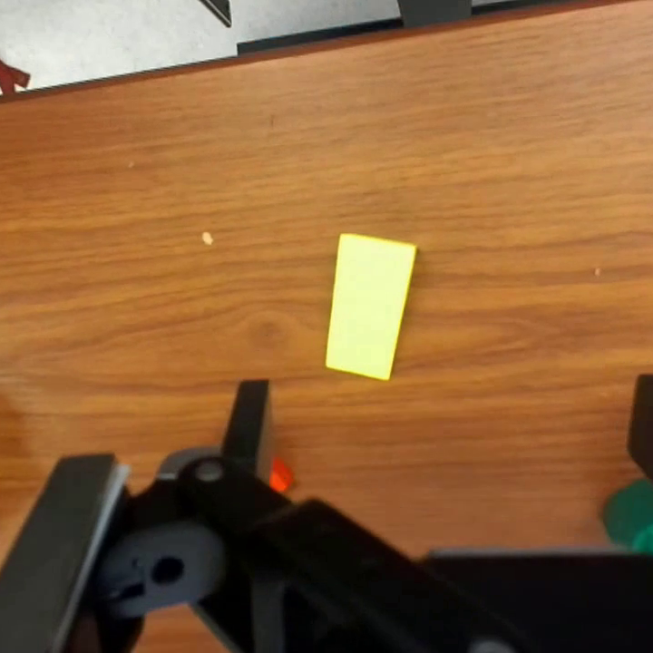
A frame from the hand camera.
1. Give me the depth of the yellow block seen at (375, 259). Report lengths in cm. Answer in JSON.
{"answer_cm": 29.8}
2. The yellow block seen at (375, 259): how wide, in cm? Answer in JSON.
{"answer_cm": 3.2}
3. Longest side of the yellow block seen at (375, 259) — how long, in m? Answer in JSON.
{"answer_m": 0.063}
